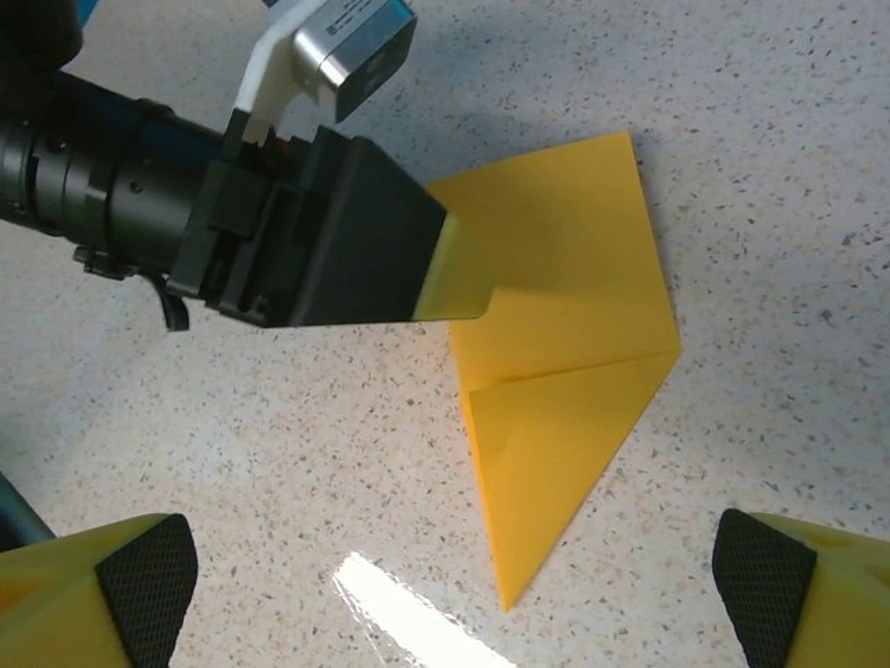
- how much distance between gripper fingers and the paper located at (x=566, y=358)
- Around 0.160 m, I'd say.
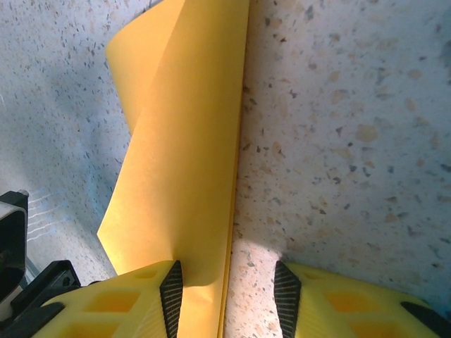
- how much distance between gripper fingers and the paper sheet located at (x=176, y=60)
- Around 0.070 m, I'd say.
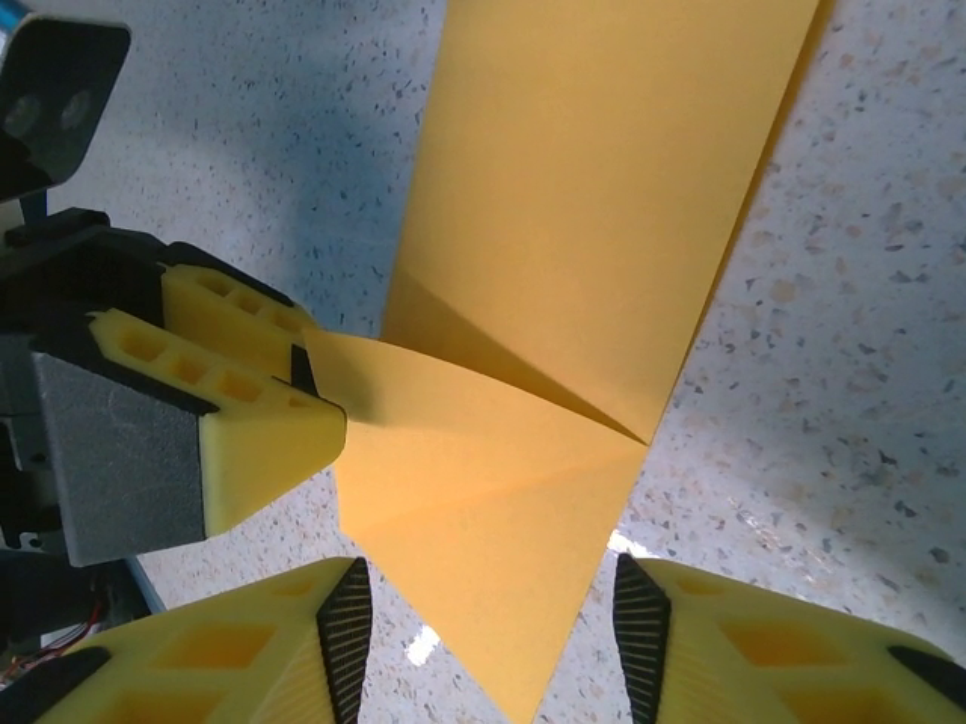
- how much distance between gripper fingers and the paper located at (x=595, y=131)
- Around 0.097 m, I'd say.
